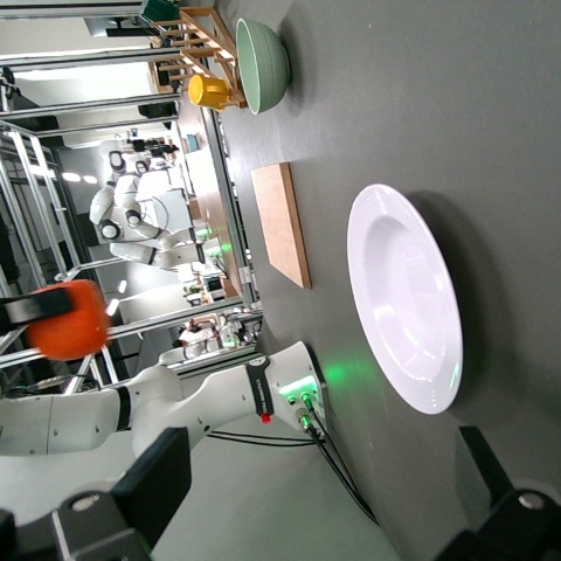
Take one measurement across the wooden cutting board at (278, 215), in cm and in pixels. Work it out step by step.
True size ≈ 23.3 cm
Opposite edges: (269, 166), (290, 278)
Apparent size = √((290 − 269)² + (278 − 166)²) = 114 px
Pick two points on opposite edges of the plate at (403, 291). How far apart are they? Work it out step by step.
True size ≈ 21.1 cm
Opposite edges: (376, 185), (433, 413)
Apparent size = √((433 − 376)² + (413 − 185)²) = 235 px
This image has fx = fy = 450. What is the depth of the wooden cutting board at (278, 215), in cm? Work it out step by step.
Distance = focal length × true size / apparent size = 450 × 23.3 / 114 = 92.0 cm
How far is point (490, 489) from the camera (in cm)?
11.2
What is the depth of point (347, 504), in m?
0.889
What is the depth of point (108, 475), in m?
0.884
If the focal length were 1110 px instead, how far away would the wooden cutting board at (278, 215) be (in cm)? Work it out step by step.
Distance = focal length × true size / apparent size = 1110 × 23.3 / 114 = 226.9 cm
